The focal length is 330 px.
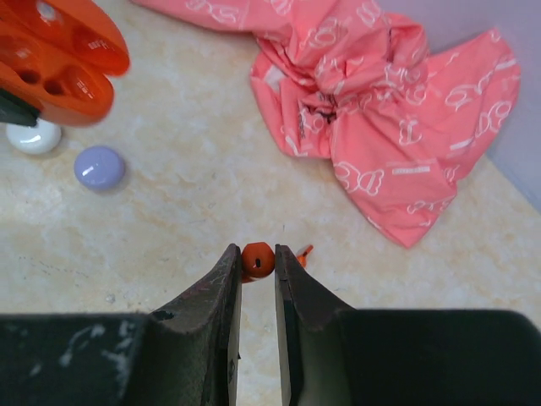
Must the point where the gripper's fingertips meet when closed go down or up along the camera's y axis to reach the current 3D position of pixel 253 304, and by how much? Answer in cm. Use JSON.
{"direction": "down", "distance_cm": 9.2}

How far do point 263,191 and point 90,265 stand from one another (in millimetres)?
209

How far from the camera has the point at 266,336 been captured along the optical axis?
1.211ft

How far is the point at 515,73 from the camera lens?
42.2cm

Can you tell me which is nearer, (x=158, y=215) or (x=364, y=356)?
(x=364, y=356)

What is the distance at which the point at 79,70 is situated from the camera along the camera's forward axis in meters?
0.126

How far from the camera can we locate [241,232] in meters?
0.394

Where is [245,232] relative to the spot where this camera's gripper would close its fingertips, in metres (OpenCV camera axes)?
(-0.026, 0.011, 0.246)

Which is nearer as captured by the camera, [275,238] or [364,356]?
[364,356]

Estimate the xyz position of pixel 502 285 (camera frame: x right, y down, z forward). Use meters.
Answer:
(0.333, 0.114, 0.469)

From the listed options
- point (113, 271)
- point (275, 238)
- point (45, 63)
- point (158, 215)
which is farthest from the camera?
point (275, 238)

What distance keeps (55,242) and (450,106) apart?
1.587 feet

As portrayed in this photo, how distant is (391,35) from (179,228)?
0.380m

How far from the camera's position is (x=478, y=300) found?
0.452 metres

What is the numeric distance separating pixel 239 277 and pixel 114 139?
346 mm

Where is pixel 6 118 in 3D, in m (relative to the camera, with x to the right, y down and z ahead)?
(-0.104, -0.034, 0.128)

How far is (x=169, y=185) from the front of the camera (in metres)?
0.387

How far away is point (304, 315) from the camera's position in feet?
0.236

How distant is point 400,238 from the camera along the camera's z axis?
427 mm

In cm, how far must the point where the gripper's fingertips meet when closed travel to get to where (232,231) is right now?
24.6

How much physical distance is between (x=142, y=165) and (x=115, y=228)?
0.079 m

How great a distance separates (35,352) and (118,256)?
0.354 metres

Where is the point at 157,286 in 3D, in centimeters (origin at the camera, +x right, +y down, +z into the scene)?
(-12.1, 8.6, 35.5)

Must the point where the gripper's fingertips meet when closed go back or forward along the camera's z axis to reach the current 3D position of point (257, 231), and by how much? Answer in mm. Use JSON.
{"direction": "forward", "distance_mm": 250}

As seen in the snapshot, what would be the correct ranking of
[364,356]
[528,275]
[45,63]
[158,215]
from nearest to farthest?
1. [364,356]
2. [45,63]
3. [158,215]
4. [528,275]

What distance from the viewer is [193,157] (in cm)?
40.4
